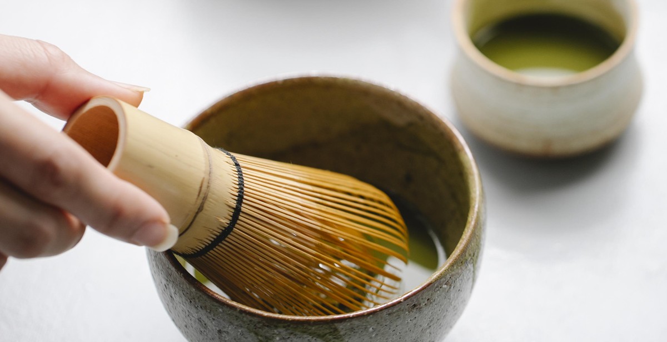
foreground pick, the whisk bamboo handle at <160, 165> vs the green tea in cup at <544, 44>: whisk bamboo handle
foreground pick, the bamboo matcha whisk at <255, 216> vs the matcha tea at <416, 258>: bamboo matcha whisk
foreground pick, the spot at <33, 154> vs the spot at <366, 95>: spot at <33, 154>
